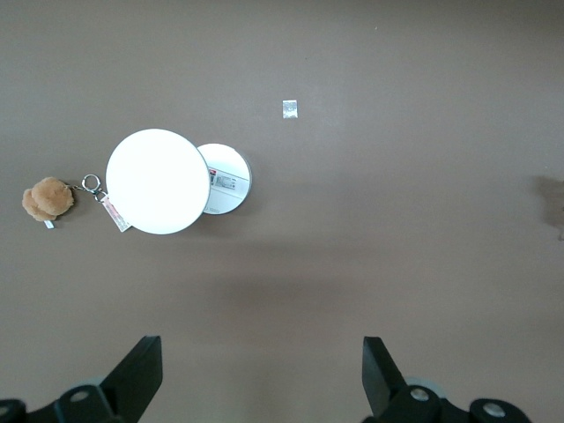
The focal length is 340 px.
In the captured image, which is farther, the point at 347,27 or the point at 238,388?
the point at 238,388

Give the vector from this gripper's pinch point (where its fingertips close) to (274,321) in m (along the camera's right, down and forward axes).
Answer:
(-0.009, 0.135, 0.472)

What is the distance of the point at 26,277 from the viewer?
622 millimetres

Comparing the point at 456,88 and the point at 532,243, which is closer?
the point at 456,88

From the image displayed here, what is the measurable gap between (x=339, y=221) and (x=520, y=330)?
0.408 metres

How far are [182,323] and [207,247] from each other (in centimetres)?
15.6

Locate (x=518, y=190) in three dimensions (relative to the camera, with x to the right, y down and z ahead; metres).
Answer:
(0.416, -0.044, 0.603)

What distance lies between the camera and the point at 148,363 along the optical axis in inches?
5.39

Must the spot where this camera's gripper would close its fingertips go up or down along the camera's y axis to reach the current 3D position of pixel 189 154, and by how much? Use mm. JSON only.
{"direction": "up", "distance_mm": 128}

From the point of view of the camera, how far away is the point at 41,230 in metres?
0.609

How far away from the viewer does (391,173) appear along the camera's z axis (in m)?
0.597

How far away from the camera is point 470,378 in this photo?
655 mm

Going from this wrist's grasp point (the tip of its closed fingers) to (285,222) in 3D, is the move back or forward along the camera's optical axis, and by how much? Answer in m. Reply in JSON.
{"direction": "forward", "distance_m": 0.445}

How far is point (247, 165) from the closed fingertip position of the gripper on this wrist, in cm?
43.3

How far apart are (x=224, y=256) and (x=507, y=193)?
518 mm

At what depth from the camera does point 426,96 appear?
22.76 inches

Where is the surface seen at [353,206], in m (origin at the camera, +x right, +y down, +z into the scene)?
(0.122, -0.015, 0.605)

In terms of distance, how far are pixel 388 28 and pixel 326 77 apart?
128 millimetres

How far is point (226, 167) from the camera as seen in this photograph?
1.848 ft

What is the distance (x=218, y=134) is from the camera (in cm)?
58.5

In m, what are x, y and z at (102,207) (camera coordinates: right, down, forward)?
(-0.323, -0.014, 0.603)

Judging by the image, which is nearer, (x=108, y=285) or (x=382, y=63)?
(x=382, y=63)

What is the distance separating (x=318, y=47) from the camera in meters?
0.565

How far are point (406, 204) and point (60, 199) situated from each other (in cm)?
59.6

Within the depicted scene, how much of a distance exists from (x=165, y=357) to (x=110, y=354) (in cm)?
10.4
